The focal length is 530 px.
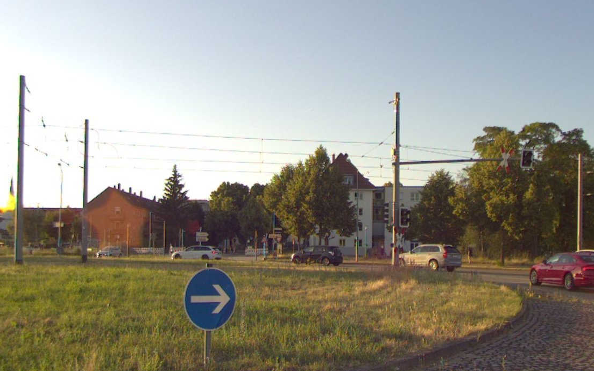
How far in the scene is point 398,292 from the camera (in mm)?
13024

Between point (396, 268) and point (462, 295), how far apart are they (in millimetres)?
8878

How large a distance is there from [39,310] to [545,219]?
5037 cm

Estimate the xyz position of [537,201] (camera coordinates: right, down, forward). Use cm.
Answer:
(2182, 154, 4944)

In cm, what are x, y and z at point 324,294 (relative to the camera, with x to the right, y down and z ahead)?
(58, 226, 1127)

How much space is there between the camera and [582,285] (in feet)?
66.5

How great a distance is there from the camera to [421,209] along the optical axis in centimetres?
6041

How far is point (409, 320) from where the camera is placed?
8164 millimetres

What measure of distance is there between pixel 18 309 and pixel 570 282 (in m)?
18.2

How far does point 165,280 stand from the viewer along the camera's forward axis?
12431mm

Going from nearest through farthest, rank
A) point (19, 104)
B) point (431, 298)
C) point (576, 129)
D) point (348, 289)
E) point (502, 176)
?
1. point (431, 298)
2. point (348, 289)
3. point (19, 104)
4. point (502, 176)
5. point (576, 129)

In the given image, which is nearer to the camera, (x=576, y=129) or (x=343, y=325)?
(x=343, y=325)

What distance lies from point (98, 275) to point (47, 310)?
561 centimetres

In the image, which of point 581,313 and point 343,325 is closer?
point 343,325

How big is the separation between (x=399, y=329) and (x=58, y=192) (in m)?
60.0

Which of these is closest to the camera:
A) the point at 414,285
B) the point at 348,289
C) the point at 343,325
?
the point at 343,325

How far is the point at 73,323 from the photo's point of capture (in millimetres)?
6577

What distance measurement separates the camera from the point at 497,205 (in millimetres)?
45234

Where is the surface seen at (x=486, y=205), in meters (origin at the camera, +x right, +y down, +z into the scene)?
(15.87, 1.66, 45.45)

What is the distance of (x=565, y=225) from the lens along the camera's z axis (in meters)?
58.7

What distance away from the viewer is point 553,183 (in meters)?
48.6

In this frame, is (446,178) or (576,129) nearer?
(576,129)

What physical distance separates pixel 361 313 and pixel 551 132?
53.3 meters
